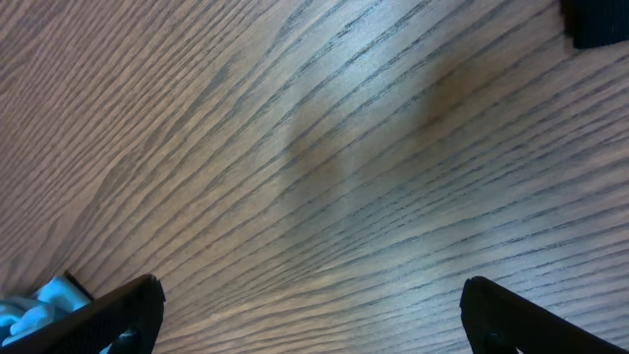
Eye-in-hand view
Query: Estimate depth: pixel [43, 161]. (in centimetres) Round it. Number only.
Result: 22
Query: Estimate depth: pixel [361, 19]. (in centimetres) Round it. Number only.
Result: 13
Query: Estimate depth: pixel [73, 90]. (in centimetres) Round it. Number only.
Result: 19
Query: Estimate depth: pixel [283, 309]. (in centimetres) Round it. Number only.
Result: 20
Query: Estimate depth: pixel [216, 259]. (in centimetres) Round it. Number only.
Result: 20
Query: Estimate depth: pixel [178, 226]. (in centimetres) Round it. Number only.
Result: 20
